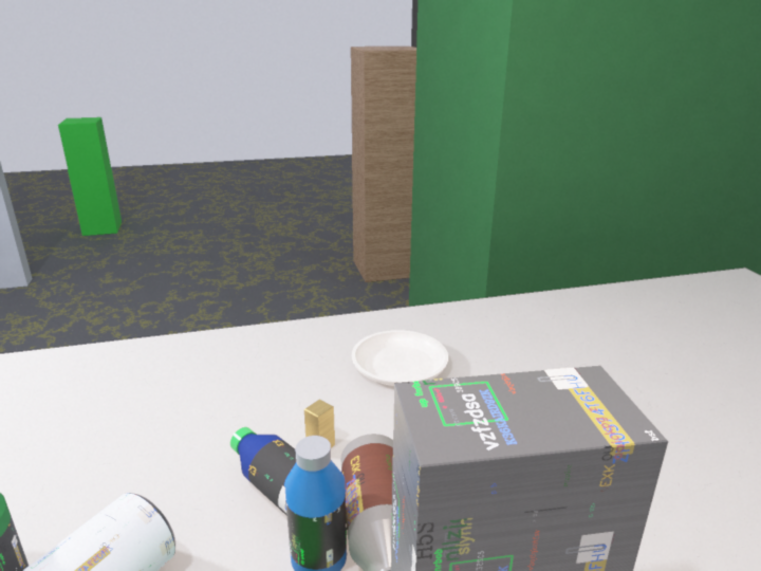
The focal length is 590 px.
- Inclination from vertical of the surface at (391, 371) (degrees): 90
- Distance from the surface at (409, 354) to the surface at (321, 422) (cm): 24.8
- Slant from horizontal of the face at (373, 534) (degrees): 39
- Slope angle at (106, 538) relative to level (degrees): 19
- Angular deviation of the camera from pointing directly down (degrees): 65
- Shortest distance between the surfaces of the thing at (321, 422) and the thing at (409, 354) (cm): 11.9
